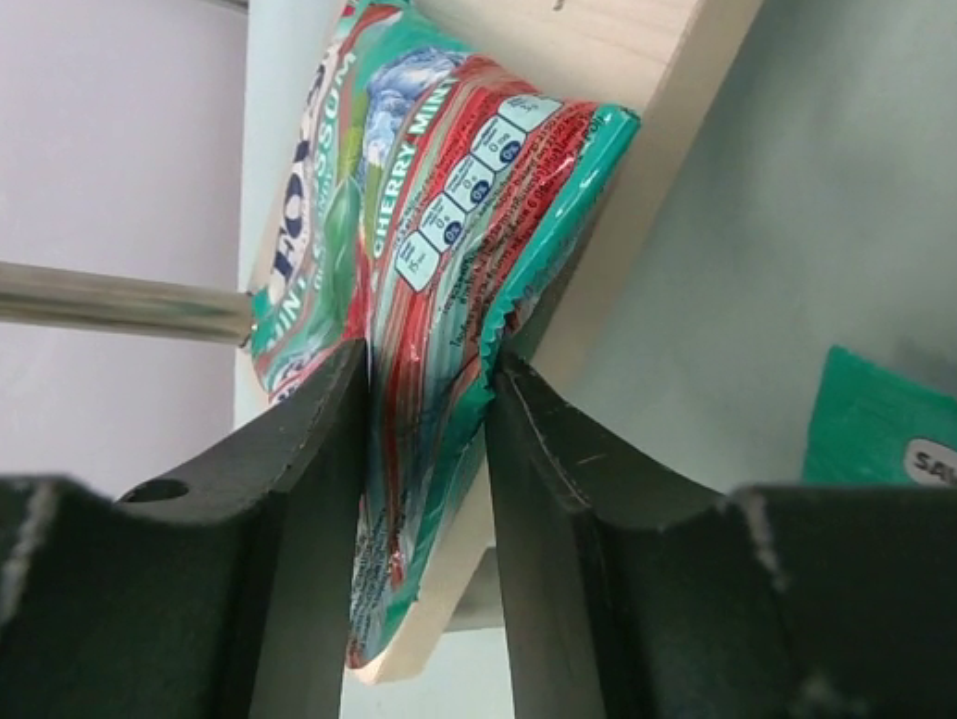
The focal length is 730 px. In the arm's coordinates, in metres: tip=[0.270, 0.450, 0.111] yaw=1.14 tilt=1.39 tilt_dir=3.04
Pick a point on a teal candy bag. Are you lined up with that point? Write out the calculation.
Teal candy bag: pixel (880, 430)
Where the gripper would land if lowered straight down: (424, 360)
Error right in the picture ≈ 0.050 m
Error up in the picture ≈ -0.016 m
Picture right, in the arm's axes = (cos(yaw), sin(yaw)) = (cos(1.14), sin(1.14)) = (0.418, 0.909)
Picture up, in the arm's axes = (-sin(yaw), cos(yaw)) = (-0.909, 0.418)
Move = error right × picture right + error up × picture up = 0.050 × (0.418, 0.909) + (-0.016) × (-0.909, 0.418) = (0.035, 0.039) m
New position = tip + move = (0.270, 0.450) + (0.035, 0.039) = (0.305, 0.489) m
Distance to move = √(0.035² + 0.039²) = 0.052 m
Lined up (within 0.02 m)? 0.052 ≥ 0.02, so no
